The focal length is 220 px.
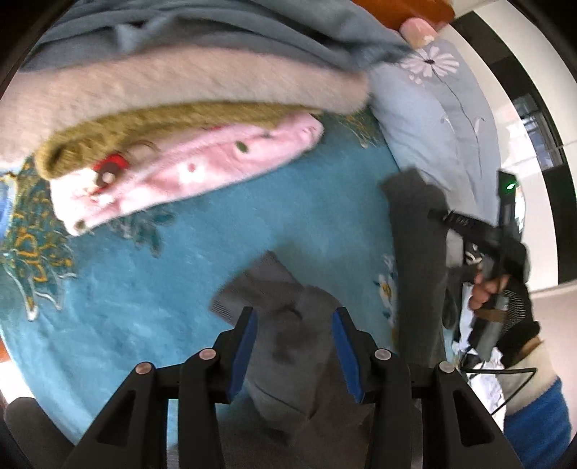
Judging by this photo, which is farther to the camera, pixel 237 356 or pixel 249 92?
pixel 249 92

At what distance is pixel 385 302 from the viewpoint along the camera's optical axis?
0.33 metres

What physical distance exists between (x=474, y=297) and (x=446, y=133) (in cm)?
37.9

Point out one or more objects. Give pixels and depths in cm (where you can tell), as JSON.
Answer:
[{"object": "teal floral blanket", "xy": [152, 289], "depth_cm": 17.4}, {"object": "dark grey garment", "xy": [292, 346]}]

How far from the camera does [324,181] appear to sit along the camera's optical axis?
1.013 feet

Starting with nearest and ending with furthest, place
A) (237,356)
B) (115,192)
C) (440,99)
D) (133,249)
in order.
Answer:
(237,356) → (115,192) → (133,249) → (440,99)

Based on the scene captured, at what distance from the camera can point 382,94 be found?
37.4 centimetres

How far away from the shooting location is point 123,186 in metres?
0.15

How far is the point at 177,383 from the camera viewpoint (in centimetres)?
6.3

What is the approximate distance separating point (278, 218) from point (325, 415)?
0.850ft

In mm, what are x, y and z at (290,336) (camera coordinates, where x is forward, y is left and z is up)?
(187, 2, -73)

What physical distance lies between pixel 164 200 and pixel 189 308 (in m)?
0.11

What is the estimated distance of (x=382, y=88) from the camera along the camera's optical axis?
0.37 meters

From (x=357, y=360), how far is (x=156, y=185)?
8.40 inches

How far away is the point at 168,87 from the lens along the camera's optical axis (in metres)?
0.08

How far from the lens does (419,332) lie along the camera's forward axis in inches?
11.68

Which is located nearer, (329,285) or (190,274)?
(190,274)

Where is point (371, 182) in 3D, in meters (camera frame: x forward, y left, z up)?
(0.368, -0.143, 0.128)
